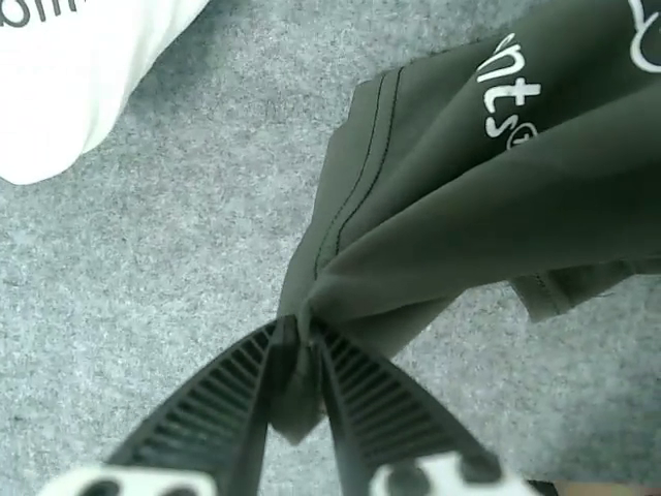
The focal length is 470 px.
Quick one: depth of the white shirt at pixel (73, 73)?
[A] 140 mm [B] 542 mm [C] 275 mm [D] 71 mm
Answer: [A]
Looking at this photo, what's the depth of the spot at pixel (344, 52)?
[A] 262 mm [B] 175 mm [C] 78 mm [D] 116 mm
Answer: [B]
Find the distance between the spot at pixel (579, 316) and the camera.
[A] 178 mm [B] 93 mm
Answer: [A]
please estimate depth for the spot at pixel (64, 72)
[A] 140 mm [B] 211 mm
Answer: [A]
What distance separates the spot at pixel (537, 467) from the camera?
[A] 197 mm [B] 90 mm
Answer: [A]
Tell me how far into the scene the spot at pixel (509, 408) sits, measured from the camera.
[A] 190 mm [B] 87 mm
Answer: [A]
